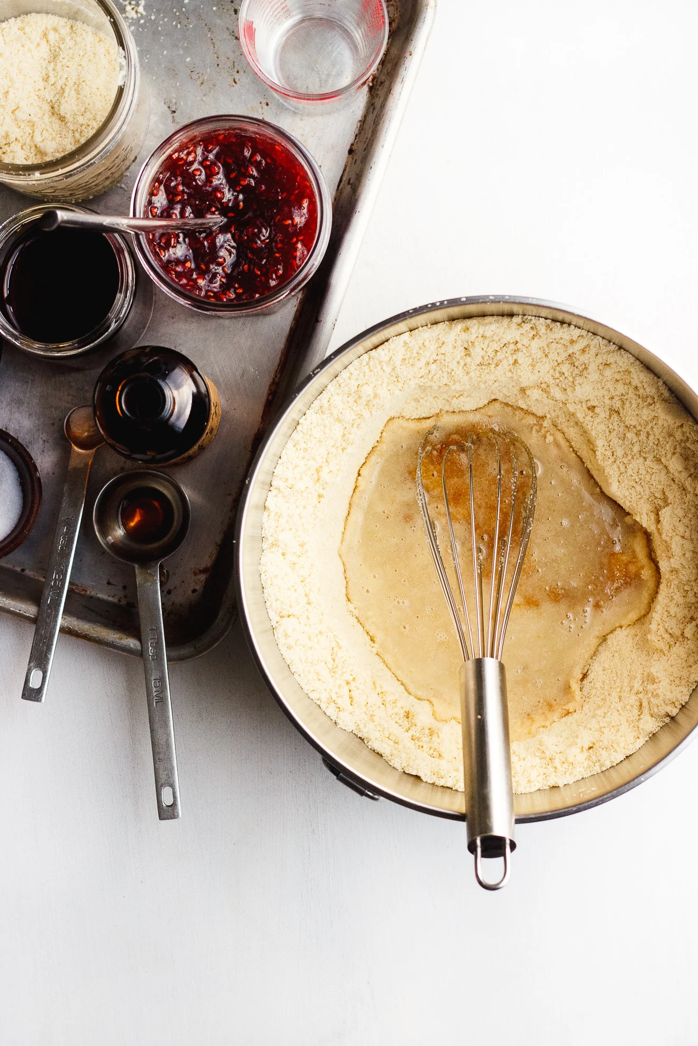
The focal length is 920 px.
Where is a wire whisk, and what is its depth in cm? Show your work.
Pixel: (479, 600)
Endpoints: (473, 431), (492, 886)
Apparent span = √((492 - 473)² + (886 - 431)²) = 455 px
Actual span ≈ 19.1 cm
Depth = focal length × actual span / apparent span = 920 × 19.1 / 455 = 38.6 cm
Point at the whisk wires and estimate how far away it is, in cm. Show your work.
Pixel: (500, 541)
Endpoints: (481, 656), (484, 432)
Apparent span = √((484 - 481)² + (656 - 432)²) = 224 px
Actual span ≈ 9.3 cm
Depth = focal length × actual span / apparent span = 920 × 9.3 / 224 = 38.2 cm
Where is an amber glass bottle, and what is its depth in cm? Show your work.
Pixel: (156, 406)
Endpoints: (99, 377), (213, 435)
Apparent span = √((213 - 99)² + (435 - 377)²) = 128 px
Actual span ≈ 4.9 cm
Depth = focal length × actual span / apparent span = 920 × 4.9 / 128 = 35.2 cm
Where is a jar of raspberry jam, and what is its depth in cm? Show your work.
Pixel: (246, 206)
Endpoints: (210, 116), (254, 311)
Apparent span = √((254 - 210)² + (311 - 116)²) = 200 px
Actual span ≈ 7.6 cm
Depth = focal length × actual span / apparent span = 920 × 7.6 / 200 = 35.0 cm
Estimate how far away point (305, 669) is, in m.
0.362
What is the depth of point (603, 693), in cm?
37.2
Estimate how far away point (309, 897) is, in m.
0.397
